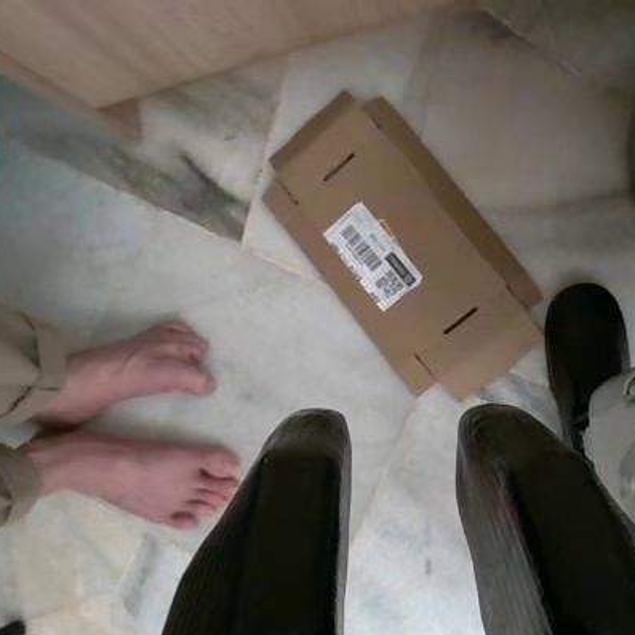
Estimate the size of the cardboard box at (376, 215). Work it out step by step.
True size ≈ 30.6 cm
Edges: (305, 127), (503, 374)
Size in pixels = √((503 − 305)² + (374 − 127)²) = 317 px
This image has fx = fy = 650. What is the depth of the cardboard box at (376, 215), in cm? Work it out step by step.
Distance = focal length × true size ÷ size in pixels = 650 × 30.6 ÷ 317 = 62.7 cm
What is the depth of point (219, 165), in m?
0.662
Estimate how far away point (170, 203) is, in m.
0.679
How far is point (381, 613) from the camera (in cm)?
66.0
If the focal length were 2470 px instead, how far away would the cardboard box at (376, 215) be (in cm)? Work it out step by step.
Distance = focal length × true size ÷ size in pixels = 2470 × 30.6 ÷ 317 = 238.4 cm
